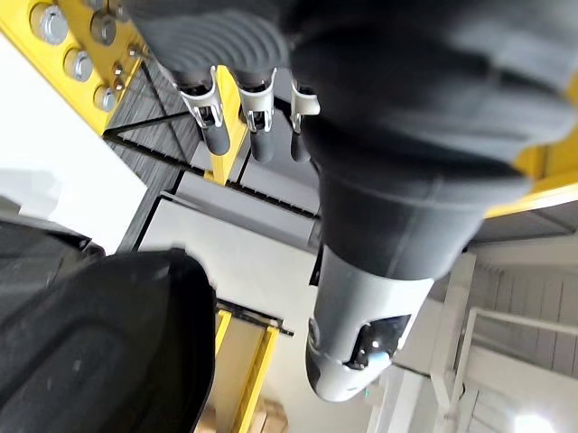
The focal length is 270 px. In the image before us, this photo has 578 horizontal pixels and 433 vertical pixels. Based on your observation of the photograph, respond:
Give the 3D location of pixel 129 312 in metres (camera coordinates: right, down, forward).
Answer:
(-0.124, 0.066, 0.200)

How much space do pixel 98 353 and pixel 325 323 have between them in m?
0.187

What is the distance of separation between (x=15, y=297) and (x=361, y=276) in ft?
0.867

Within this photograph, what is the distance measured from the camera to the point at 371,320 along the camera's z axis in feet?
0.259

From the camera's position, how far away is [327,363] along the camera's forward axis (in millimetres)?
101

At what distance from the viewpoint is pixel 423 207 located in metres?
0.053

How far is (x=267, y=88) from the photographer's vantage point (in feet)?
0.455

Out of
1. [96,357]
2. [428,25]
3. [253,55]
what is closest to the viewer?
[428,25]

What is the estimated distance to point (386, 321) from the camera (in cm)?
7.8

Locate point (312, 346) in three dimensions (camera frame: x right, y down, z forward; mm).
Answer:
(6, 48, 105)

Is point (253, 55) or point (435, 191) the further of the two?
point (253, 55)

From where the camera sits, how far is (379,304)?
73 mm

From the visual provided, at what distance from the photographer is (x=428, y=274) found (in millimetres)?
64

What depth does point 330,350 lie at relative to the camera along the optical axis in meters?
0.096

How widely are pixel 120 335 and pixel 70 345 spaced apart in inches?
1.15

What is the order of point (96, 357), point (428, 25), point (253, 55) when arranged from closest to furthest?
point (428, 25)
point (253, 55)
point (96, 357)

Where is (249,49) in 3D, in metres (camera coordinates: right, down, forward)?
(-0.012, -0.045, 0.070)

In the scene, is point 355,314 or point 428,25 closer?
point 428,25

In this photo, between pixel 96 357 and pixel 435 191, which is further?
pixel 96 357

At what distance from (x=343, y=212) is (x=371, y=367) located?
6.7 cm

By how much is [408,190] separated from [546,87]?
2.7 cm

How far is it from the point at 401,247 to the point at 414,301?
0.023 m

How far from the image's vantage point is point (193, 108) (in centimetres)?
14.4
